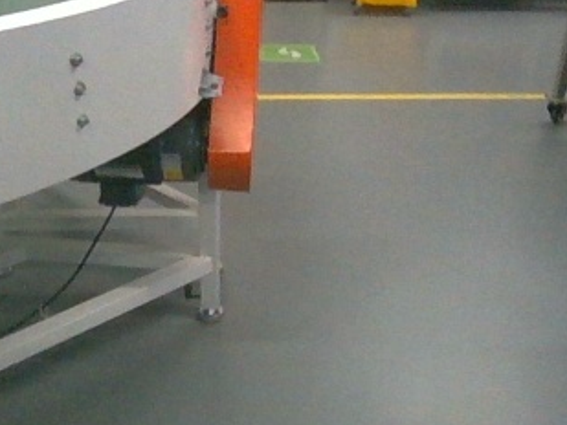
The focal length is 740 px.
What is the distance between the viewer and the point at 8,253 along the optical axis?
1.681m

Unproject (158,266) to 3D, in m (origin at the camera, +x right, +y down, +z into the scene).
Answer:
(-0.288, 0.125, 1.685)

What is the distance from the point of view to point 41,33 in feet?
3.106

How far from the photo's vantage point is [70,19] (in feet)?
3.202

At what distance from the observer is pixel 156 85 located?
45.90 inches

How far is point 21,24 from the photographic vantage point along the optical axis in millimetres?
927

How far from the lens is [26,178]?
3.263ft

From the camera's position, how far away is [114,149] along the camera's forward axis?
1109 mm

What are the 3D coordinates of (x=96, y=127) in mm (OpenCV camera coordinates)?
(-272, -123, 1063)

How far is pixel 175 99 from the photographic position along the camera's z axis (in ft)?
4.054

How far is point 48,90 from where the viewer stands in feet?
3.210
